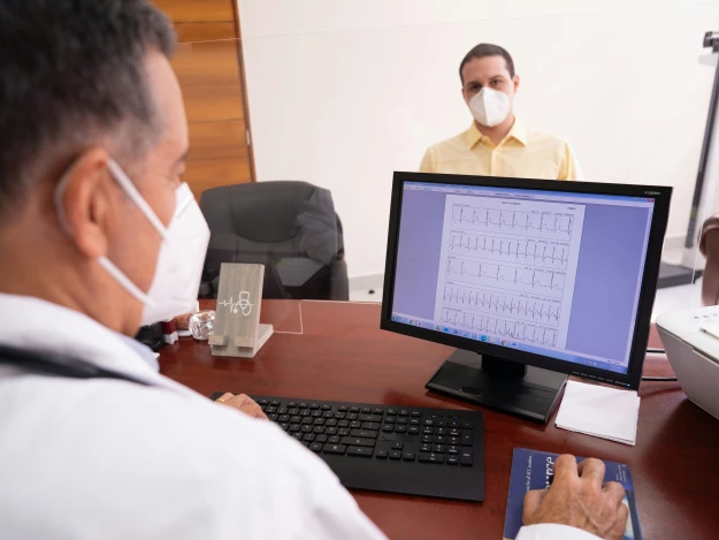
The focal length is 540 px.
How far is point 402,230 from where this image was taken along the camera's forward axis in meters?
1.07

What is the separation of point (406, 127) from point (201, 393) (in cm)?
149

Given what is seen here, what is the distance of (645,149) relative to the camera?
6.83ft

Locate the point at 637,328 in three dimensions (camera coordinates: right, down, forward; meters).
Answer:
(0.45, 0.09, 0.86)

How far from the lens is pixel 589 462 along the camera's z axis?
0.76 metres

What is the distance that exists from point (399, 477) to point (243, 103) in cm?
183

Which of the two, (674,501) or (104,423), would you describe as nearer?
(104,423)

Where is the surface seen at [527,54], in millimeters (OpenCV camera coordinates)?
(661, -846, 2108)

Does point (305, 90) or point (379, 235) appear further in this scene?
point (305, 90)

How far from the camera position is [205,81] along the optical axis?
210 cm

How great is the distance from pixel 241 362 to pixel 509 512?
26.3 inches

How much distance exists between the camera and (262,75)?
2.22 meters

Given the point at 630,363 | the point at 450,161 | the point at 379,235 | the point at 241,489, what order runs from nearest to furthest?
the point at 241,489 → the point at 630,363 → the point at 379,235 → the point at 450,161

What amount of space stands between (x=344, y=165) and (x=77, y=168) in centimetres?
184

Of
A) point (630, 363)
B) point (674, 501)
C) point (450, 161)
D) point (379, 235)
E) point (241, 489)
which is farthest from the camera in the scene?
point (450, 161)

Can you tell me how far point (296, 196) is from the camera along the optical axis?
73.9 inches

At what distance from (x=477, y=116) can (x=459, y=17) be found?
1.63 meters

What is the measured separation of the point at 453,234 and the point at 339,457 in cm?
45

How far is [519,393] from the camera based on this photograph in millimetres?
985

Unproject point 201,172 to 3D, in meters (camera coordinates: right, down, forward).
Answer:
(-0.54, -0.33, 1.84)

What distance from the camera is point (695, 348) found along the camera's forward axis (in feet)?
2.88

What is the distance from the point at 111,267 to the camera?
0.55 m

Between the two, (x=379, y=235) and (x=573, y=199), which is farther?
(x=379, y=235)
